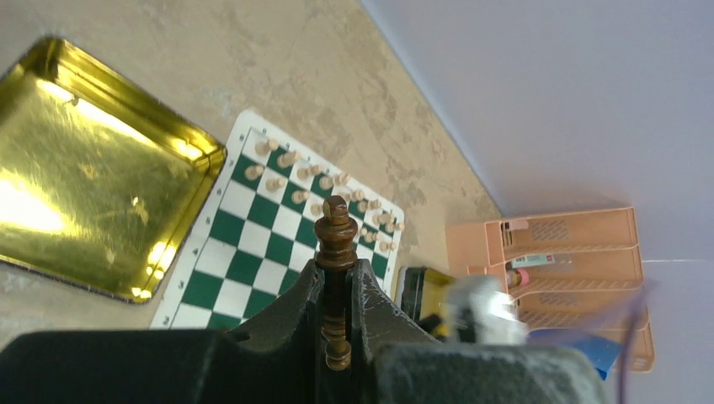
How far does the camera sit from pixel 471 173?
2.793 ft

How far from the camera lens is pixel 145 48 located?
381mm

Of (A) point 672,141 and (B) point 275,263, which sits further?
(A) point 672,141

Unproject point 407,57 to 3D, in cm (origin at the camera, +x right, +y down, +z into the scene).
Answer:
(8.9, -29.0, 70.8)

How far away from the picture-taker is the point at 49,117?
1.038 feet

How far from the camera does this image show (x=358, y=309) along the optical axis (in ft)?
0.310

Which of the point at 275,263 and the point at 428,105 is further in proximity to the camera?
the point at 428,105

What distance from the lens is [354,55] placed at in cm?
61.3

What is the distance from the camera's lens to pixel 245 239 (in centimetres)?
43.5

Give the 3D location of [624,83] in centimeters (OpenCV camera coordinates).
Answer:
(43.5, -20.2, 59.3)

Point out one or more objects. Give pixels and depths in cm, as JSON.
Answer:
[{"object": "board", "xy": [244, 270], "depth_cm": 43.0}]

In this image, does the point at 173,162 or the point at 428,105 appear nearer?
the point at 173,162

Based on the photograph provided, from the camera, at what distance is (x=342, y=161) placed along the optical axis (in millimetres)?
563

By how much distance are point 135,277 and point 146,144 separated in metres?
0.133

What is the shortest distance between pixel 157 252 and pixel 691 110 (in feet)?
2.644

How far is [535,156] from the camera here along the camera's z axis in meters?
0.779

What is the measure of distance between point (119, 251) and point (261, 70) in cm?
28.0

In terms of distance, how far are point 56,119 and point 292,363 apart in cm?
37.7
